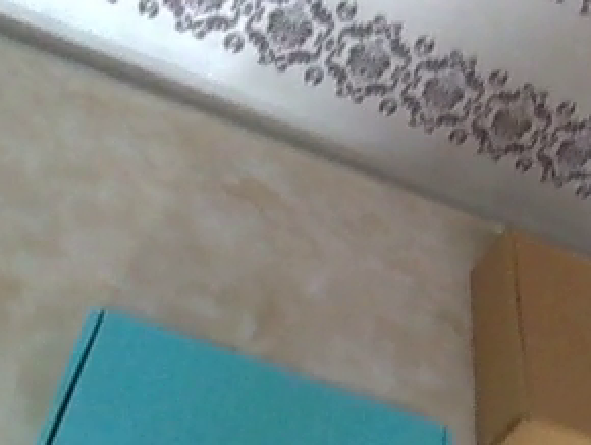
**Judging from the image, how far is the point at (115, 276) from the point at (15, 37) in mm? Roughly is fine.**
205 mm.

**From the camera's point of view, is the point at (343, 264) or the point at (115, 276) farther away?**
The point at (343, 264).

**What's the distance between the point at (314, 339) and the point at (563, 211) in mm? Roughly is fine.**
283 mm.

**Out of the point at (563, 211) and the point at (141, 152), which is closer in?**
The point at (141, 152).

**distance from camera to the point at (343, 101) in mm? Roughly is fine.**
597 mm.

